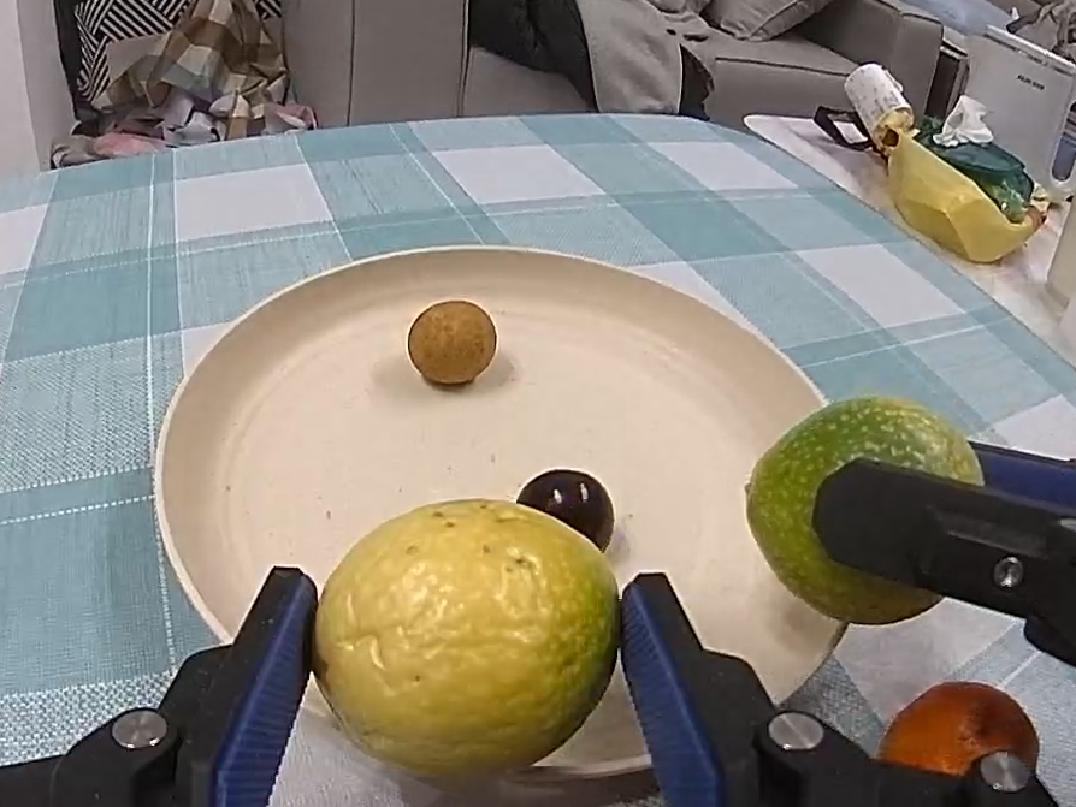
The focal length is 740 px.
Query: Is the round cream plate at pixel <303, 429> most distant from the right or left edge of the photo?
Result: Right.
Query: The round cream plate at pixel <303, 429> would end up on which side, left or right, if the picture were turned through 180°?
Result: Right.
